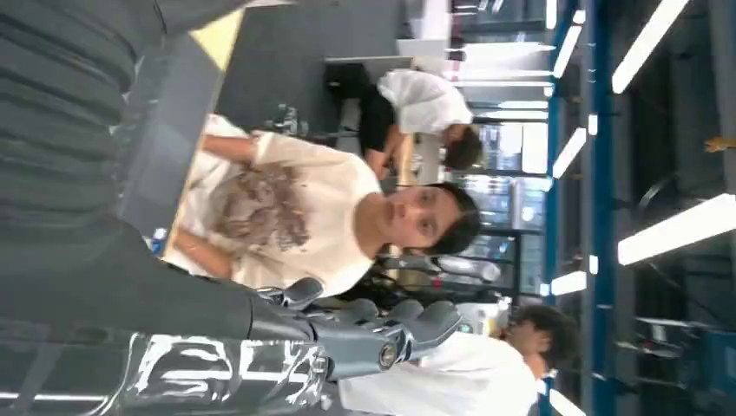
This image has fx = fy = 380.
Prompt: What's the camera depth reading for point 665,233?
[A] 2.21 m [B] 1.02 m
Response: [A]

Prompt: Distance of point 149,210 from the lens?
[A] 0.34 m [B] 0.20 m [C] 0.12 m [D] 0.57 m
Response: [D]

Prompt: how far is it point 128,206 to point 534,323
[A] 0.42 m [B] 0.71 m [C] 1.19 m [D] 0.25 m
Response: [C]

